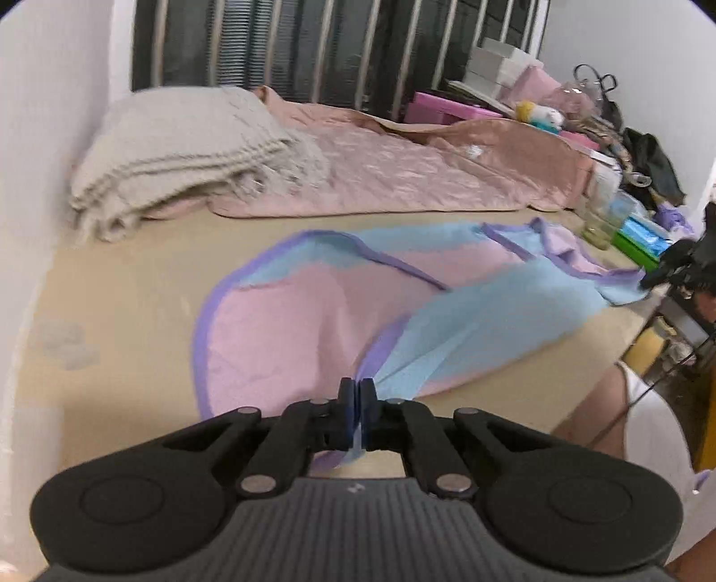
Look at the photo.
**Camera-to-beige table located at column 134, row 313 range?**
22.7 centimeters

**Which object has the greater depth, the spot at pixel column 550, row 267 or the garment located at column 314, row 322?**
The spot at pixel column 550, row 267

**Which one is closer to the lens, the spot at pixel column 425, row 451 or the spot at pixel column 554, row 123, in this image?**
The spot at pixel column 425, row 451

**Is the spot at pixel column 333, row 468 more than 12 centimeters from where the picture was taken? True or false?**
True

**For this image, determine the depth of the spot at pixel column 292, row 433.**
8.0 centimeters

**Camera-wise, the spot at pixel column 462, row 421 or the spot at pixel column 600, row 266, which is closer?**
The spot at pixel column 462, row 421

